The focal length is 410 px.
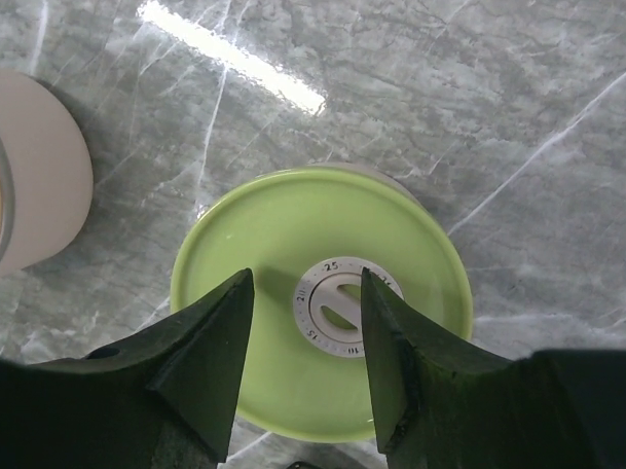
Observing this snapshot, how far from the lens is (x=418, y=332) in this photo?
0.088m

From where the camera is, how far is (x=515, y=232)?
8.16 inches

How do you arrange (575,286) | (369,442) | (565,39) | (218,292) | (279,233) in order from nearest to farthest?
(218,292) < (279,233) < (565,39) < (575,286) < (369,442)

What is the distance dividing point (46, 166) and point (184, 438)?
174 mm

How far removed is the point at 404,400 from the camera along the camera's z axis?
0.071 metres

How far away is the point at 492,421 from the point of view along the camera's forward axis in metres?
0.043

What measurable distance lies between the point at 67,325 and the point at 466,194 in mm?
261

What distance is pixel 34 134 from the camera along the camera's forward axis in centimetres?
19.3

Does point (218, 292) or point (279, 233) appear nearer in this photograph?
point (218, 292)

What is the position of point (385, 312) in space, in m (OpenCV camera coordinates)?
(0.018, 0.019, 0.101)

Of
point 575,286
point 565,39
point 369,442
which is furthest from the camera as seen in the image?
point 369,442

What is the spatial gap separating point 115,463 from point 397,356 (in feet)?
0.163

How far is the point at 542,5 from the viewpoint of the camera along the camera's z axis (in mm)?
182

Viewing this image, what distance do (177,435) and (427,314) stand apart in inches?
4.06

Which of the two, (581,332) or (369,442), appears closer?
(581,332)

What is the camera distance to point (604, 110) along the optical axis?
0.187 metres

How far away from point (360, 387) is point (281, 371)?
1.30 inches

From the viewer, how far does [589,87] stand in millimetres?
186

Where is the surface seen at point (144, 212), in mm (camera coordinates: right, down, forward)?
(-99, -13, 239)

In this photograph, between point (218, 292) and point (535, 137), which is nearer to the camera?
point (218, 292)

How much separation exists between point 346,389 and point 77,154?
18.5 centimetres

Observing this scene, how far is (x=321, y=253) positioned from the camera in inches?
5.95

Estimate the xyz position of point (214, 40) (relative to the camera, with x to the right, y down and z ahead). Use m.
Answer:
(-0.051, -0.101, 0.209)
